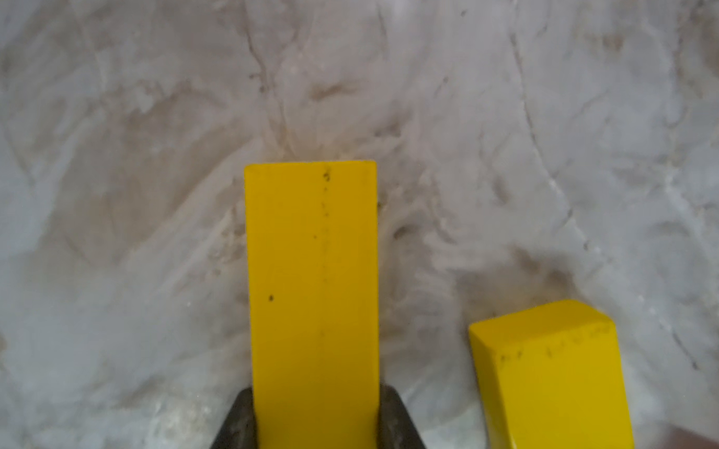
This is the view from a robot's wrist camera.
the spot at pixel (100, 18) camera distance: 0.08 meters
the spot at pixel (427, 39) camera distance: 0.09 meters
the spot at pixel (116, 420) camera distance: 0.09 meters
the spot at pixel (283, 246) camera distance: 0.08 meters
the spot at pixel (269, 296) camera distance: 0.08 meters
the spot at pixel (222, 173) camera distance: 0.09 meters
